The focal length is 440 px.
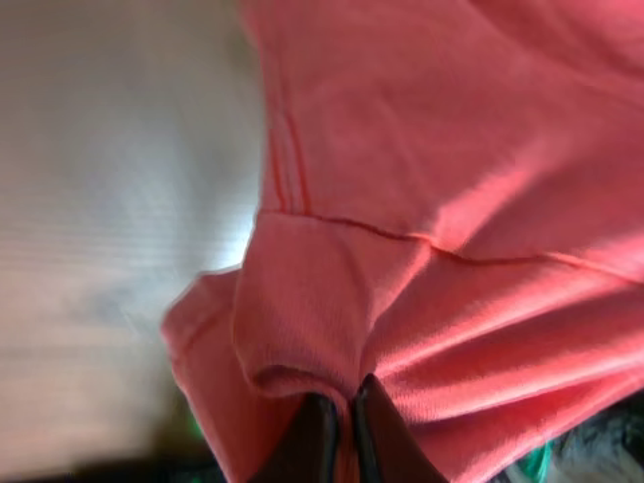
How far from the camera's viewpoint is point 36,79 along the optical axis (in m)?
0.257

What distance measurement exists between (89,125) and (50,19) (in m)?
0.058

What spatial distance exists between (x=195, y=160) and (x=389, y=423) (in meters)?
0.256

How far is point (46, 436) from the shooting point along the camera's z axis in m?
0.366

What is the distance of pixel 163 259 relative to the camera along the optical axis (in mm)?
318

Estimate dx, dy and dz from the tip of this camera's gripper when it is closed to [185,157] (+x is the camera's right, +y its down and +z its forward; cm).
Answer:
(-9.3, -8.9, 19.5)

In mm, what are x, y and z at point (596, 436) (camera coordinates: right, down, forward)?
(310, 221, 471)

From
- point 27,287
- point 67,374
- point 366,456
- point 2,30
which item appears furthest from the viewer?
point 67,374

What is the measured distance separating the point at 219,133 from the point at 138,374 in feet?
0.677

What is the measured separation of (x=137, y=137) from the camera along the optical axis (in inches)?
11.02

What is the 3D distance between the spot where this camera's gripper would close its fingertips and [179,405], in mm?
327

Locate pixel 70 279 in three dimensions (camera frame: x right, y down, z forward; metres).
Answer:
(-0.175, 0.027, 0.312)

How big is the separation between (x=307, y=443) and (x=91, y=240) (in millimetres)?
286

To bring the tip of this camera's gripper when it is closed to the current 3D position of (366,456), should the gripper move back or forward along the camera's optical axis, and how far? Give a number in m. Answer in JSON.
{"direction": "back", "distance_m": 0.034}

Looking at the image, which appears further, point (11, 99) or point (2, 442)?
point (2, 442)

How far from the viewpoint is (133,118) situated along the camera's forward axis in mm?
275

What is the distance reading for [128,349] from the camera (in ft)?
1.131

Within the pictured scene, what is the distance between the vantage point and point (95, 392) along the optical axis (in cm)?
35.6

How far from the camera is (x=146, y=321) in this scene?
0.337 metres

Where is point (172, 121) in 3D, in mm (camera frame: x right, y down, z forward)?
(-94, -76, 280)

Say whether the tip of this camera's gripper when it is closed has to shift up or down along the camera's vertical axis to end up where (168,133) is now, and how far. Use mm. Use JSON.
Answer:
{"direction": "up", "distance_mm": 102}

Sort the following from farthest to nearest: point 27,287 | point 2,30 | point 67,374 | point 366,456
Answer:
point 67,374 > point 27,287 > point 2,30 > point 366,456

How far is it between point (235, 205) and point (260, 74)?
0.090 meters

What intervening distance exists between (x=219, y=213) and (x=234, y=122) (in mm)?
64

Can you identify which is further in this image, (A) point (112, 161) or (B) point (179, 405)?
(B) point (179, 405)

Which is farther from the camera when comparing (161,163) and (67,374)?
(67,374)

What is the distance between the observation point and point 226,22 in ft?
0.856
